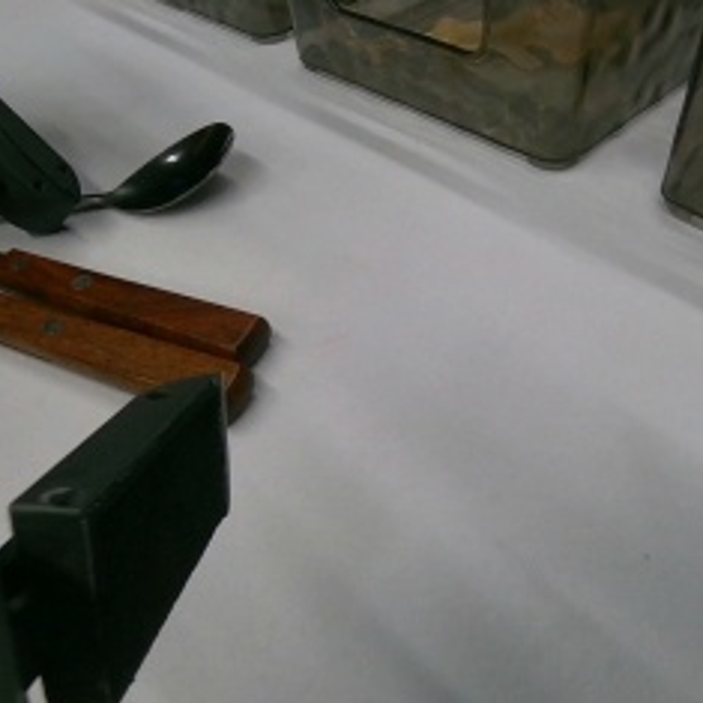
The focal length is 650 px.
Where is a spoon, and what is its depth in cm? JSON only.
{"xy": [180, 169], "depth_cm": 22.3}
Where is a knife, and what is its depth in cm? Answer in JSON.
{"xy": [106, 351], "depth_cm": 17.0}
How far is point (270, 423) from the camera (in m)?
0.163
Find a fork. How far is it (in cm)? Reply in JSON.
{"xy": [180, 321], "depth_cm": 17.5}
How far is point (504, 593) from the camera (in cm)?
13.0
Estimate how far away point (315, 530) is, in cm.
14.3
